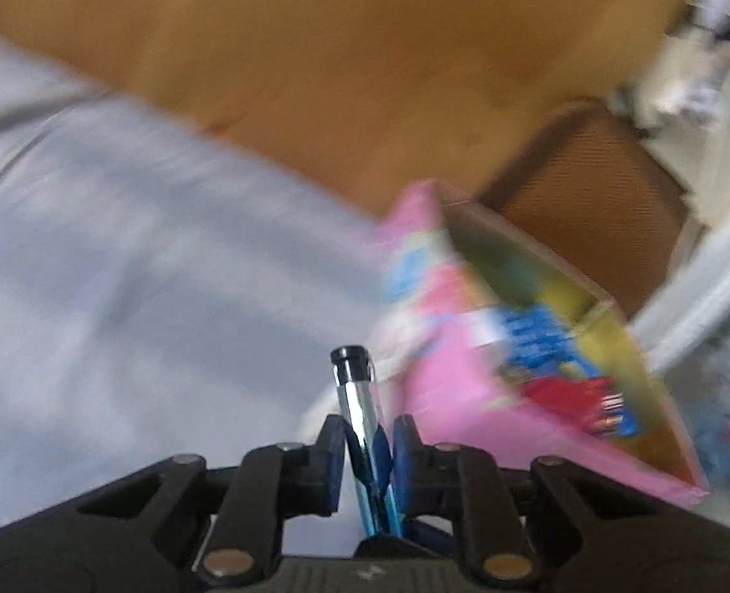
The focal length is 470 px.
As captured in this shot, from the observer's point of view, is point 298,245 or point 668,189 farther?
point 668,189

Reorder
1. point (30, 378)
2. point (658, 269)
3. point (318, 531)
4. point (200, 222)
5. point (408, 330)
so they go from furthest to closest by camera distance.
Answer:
point (658, 269), point (200, 222), point (408, 330), point (318, 531), point (30, 378)

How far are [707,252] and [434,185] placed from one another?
1.533 ft

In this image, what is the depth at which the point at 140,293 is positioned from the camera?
8.91 inches

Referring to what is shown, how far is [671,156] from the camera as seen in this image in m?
0.499

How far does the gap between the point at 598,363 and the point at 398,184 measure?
31.6cm

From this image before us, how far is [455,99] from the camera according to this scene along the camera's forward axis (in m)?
0.439

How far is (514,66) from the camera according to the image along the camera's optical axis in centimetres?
41.2

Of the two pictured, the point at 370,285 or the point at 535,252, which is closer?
the point at 370,285

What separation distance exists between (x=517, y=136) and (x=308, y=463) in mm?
461

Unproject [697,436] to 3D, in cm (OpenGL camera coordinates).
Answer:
(49.7, -20.3, -54.9)

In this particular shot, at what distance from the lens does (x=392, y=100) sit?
435 mm

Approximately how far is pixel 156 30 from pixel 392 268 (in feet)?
1.031

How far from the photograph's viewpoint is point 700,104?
382 millimetres

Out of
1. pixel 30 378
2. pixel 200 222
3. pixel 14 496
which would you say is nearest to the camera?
pixel 14 496

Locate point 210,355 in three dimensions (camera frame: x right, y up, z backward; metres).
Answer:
(-0.078, -0.029, -0.226)

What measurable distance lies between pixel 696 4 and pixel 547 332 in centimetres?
43.6

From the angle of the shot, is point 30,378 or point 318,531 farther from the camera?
point 318,531

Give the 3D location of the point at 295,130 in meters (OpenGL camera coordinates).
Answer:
(-0.069, 0.167, -0.448)

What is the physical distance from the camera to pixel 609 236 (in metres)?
0.541

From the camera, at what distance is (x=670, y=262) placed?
58.2 cm

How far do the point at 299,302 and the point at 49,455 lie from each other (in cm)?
18.7

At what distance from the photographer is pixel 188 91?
1.320 feet
